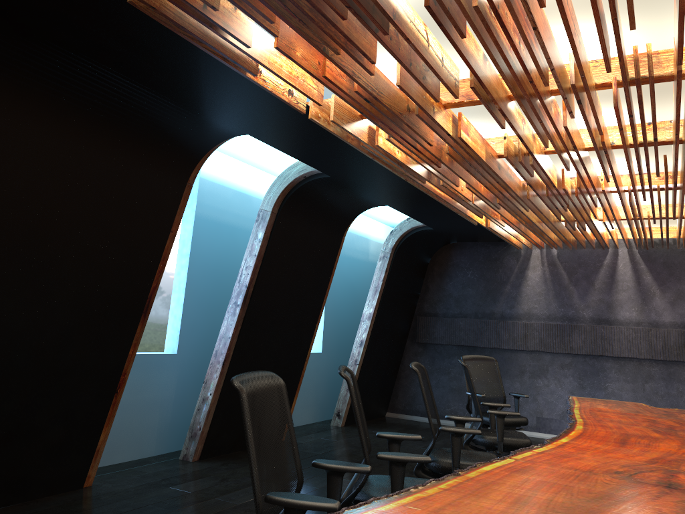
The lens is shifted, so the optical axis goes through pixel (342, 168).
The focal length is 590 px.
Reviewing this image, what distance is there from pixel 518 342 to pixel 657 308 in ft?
7.00

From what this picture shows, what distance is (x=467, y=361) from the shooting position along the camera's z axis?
289 inches

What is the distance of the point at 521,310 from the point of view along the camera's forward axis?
971cm

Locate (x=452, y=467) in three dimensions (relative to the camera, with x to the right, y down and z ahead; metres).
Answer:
(0.78, 2.11, 4.16)

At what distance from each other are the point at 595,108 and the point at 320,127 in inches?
82.5

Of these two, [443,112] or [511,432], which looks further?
[511,432]

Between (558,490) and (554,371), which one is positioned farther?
(554,371)

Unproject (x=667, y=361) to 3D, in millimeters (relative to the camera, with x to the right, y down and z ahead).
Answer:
(4751, 2803, 8565)

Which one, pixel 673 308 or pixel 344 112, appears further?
pixel 673 308

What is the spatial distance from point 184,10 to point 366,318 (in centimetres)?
714

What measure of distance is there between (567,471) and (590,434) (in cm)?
148

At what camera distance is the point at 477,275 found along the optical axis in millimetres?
10210

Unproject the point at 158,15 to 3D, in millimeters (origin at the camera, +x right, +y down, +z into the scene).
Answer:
(-941, -788, 3005)

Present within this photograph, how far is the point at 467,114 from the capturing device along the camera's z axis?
5.80 meters

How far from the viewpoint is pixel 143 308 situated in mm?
5176

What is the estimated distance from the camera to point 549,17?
13.0 feet

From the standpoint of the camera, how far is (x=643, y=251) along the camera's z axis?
909cm

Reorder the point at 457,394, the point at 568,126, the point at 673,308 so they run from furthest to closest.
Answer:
the point at 457,394
the point at 673,308
the point at 568,126

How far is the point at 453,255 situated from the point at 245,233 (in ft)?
13.8

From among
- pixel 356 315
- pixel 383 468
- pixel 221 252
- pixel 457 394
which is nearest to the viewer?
pixel 383 468

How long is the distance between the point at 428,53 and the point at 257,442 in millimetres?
2150

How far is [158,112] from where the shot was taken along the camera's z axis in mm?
4609

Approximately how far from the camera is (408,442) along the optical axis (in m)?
8.01
